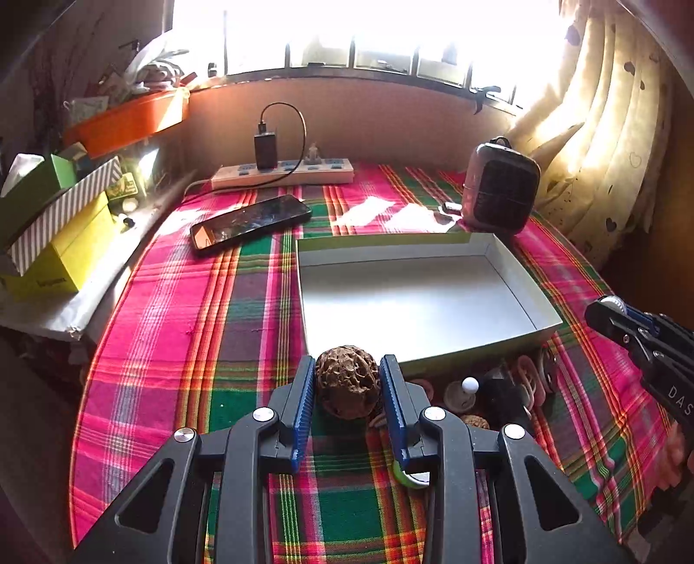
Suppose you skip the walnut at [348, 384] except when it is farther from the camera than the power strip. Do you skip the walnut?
Yes
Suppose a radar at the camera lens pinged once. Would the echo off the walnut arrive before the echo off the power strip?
Yes
